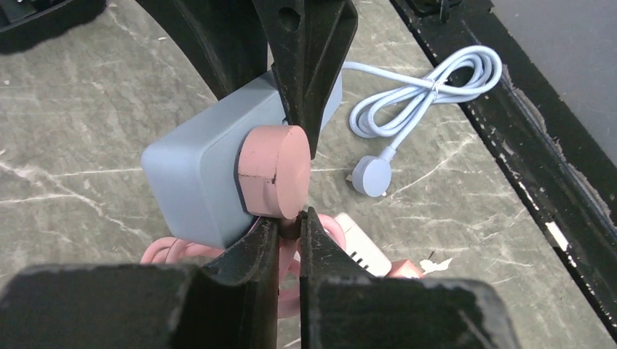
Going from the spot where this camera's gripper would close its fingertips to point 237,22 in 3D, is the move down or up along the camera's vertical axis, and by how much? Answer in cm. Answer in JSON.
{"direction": "up", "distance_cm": 9.3}

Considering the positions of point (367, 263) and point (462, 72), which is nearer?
point (367, 263)

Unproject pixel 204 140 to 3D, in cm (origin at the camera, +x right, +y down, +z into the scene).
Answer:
(-3.4, -1.2, 10.4)

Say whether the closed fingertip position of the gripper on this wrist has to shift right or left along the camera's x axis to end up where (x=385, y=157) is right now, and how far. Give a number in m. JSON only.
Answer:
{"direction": "right", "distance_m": 0.077}

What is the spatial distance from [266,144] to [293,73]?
0.038 metres

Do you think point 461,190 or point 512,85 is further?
point 512,85

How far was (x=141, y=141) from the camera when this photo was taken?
30.3 centimetres

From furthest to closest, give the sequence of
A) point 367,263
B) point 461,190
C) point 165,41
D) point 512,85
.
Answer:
point 512,85 → point 165,41 → point 461,190 → point 367,263

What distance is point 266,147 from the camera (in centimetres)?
11.1

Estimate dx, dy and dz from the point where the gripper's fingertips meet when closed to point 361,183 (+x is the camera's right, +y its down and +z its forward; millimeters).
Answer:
(55, -11, 133)

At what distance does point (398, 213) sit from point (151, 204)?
0.760 ft

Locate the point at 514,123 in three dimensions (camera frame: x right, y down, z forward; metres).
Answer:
(0.236, -0.060, 0.355)

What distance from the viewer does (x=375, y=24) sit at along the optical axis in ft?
1.263

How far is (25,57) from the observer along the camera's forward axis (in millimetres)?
320

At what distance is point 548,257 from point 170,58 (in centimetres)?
44.1

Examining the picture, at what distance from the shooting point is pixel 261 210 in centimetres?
11.8

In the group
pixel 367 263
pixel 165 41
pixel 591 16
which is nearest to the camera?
pixel 367 263

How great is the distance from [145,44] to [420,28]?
322 mm

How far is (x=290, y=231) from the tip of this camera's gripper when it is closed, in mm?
40

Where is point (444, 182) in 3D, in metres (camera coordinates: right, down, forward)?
(0.142, 0.007, 0.323)

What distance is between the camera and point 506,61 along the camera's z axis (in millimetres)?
380

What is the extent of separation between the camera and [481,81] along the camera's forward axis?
35.0 cm

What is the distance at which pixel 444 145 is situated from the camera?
33.8cm

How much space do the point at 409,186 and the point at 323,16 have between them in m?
0.217

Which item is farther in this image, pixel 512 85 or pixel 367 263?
pixel 512 85

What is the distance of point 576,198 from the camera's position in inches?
13.02

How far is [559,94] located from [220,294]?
0.470 meters
